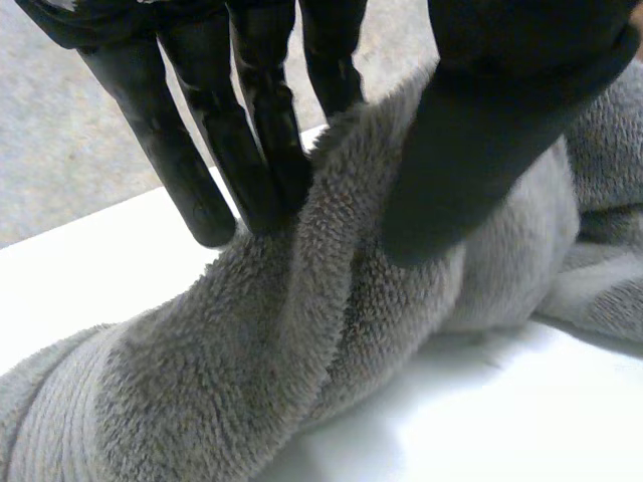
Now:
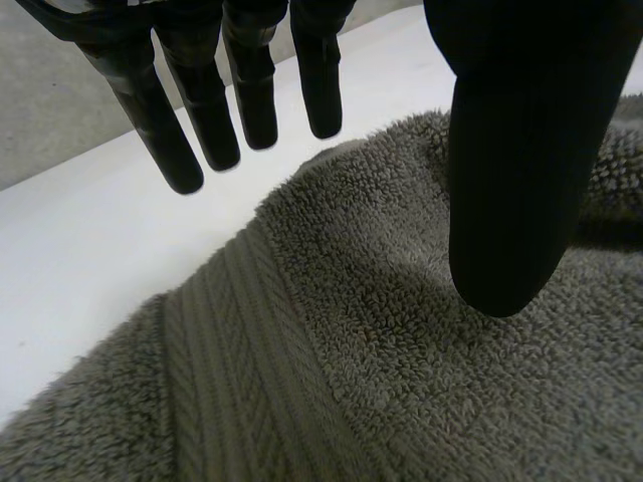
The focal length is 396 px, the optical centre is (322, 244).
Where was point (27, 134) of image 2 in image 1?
[128, 171]
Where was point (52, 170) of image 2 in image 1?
[140, 197]
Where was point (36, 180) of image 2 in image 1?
[128, 203]
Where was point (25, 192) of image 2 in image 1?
[118, 212]
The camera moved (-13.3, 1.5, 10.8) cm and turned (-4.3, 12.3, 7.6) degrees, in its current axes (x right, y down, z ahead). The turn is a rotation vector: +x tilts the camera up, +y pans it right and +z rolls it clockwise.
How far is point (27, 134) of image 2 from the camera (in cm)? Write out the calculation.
In image 1: (128, 171)
Lens distortion: small
Without the rotation = (128, 171) rotated by (4.3, -12.3, -7.6) degrees = (-8, 164)
Shift in x = -8 - 27 = -35 px
Pixels from centre = -8 - 322 = -330 px
Depth = (focal length * move right - pixels from centre * move ahead) / shift = (396 * (-13.3) - (-330) * 10.8) / (-35) = (-5266.8 - (-3564)) / (-35) = -1702.8 / (-35) = 48.7 cm
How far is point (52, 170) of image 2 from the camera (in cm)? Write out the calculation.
In image 1: (140, 197)
Lens distortion: small
Without the rotation = (140, 197) rotated by (4.3, -12.3, -7.6) degrees = (13, 192)
Shift in x = 13 - 52 = -39 px
Pixels from centre = 13 - 322 = -309 px
Depth = (focal length * move right - pixels from centre * move ahead) / shift = (396 * (-13.3) - (-309) * 10.8) / (-39) = (-5266.8 - (-3337.2)) / (-39) = -1929.6 / (-39) = 49.5 cm
